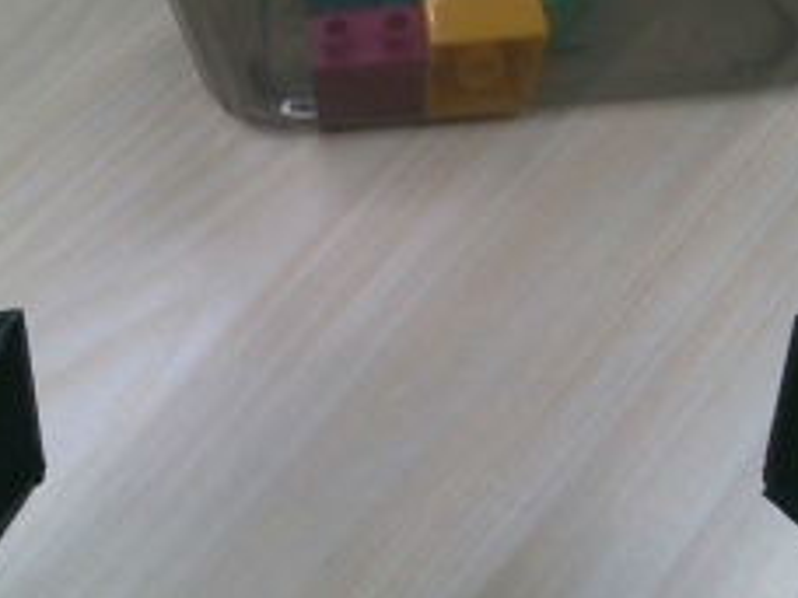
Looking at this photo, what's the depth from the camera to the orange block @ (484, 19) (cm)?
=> 19.2 cm
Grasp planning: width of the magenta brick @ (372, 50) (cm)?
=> 3.0 cm
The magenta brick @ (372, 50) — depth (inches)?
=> 7.9 in
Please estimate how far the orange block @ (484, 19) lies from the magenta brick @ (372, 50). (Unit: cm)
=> 3.0 cm
